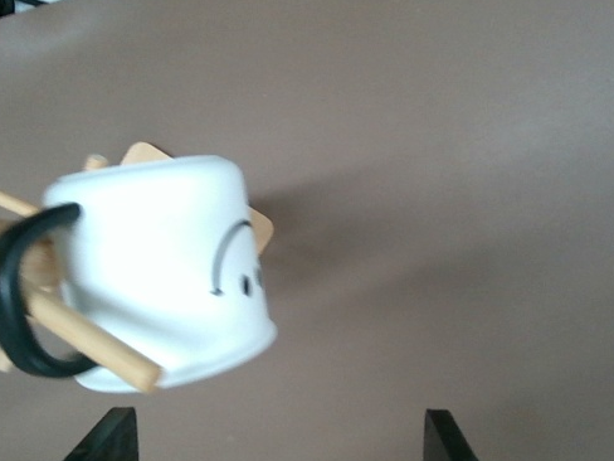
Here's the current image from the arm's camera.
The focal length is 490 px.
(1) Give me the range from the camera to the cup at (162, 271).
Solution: 20.0 cm.
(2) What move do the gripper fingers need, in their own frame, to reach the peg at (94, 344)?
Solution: Left: 6.2 cm, up: 3.2 cm, back: 0.1 cm.
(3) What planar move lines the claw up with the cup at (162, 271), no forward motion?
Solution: Left: 5.1 cm, up: 5.1 cm.
